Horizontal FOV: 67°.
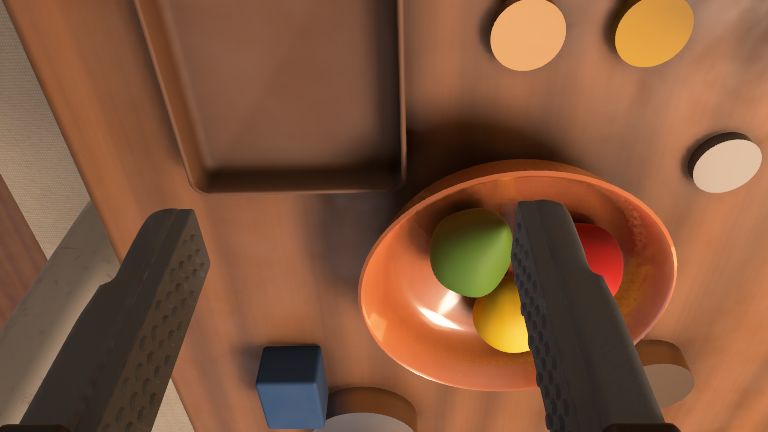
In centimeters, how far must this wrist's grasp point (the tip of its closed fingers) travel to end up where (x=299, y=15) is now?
18.6

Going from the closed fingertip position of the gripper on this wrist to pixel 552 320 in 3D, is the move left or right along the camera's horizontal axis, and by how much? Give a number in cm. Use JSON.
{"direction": "right", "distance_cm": 3.4}

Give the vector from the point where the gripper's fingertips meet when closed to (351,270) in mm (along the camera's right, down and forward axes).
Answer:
(-16, 33, 264)

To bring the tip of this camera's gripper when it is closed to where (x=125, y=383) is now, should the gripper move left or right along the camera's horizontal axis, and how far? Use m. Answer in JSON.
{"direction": "left", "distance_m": 0.035}

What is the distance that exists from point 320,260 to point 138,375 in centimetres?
29.2

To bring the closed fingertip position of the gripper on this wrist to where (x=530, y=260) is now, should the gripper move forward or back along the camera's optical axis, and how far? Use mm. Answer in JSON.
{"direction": "back", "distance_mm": 18}

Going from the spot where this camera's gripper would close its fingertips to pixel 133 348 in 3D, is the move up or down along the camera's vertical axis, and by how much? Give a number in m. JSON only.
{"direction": "down", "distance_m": 0.018}

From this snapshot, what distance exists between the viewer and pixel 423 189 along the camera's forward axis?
0.351m

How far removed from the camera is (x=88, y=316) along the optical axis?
101 mm

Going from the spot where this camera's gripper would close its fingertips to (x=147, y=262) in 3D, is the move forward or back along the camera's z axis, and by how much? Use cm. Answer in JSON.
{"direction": "back", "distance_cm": 1.8}

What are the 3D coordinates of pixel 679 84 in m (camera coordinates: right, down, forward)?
(0.155, -0.069, 0.306)

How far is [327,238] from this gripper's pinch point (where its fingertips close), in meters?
0.249

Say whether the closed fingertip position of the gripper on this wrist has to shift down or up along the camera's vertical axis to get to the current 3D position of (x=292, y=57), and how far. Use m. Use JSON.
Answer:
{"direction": "up", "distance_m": 0.084}

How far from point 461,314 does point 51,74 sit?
28.4 cm

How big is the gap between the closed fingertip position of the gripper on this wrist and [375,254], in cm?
18.7

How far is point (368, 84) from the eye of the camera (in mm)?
305

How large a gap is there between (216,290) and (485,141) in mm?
214

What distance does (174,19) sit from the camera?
0.285 meters

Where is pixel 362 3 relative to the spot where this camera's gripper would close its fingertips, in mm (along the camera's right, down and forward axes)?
(-4, -105, 149)

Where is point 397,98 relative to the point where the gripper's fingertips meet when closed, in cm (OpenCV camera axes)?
(1.3, -6.6, 17.7)
